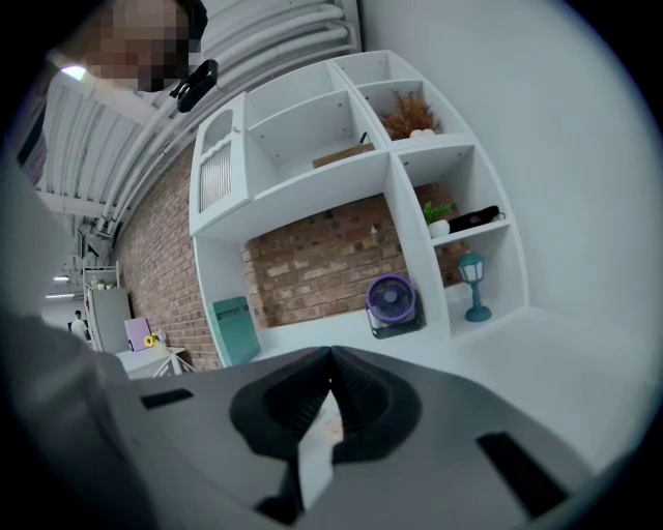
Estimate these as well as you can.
Point 372,209 has a depth from the camera of 25.6 in.
The z-distance from the camera to the purple fan seen at 391,303 is 18.1 in.
The distance from the camera to point 380,178 comes out to 18.1 in.
The purple fan seen at 391,303 lies at a distance from point 380,178 of about 15.9 in.
In this photo, of point 400,218 and point 279,299, the one closer to the camera is point 400,218.
